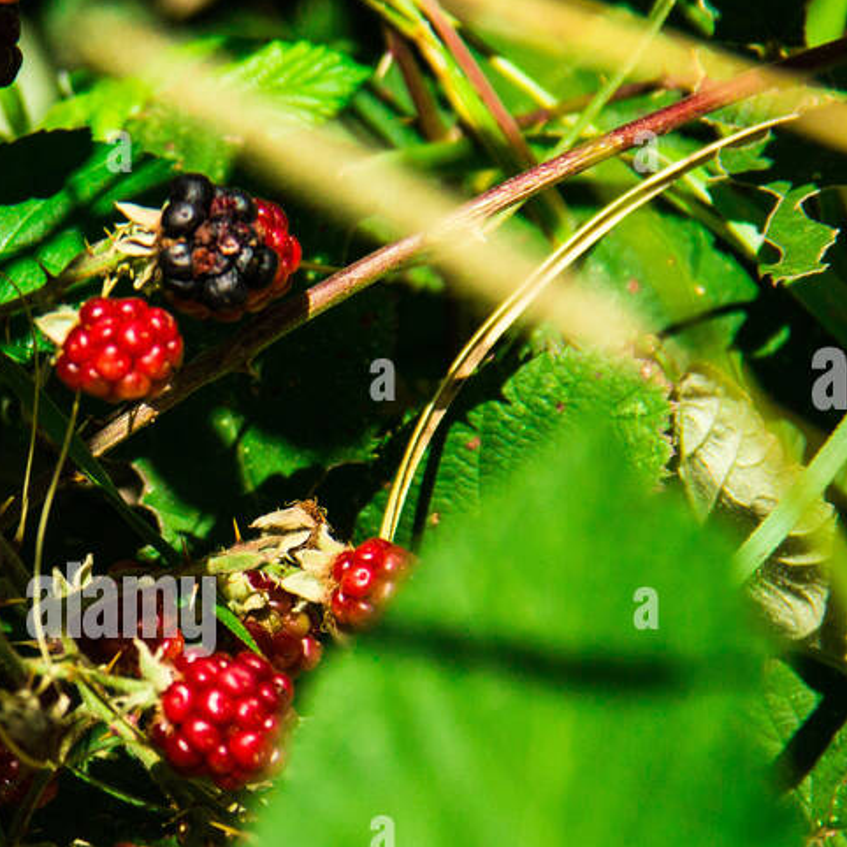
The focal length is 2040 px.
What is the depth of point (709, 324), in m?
0.28
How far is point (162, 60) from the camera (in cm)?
29.7
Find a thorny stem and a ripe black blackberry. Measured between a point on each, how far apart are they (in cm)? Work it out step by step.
Thorny stem: pixel (473, 217), depth ≈ 24.1 cm
Ripe black blackberry: pixel (222, 248), depth ≈ 22.1 cm
Offset across the image ≈ 3.2 cm
Depth offset = 24.1 − 22.1 = 2.0 cm
Total distance = √(offset across the image² + depth offset²) = √(3.2² + 2.0²) = 3.8 cm
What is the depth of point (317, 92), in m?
0.29
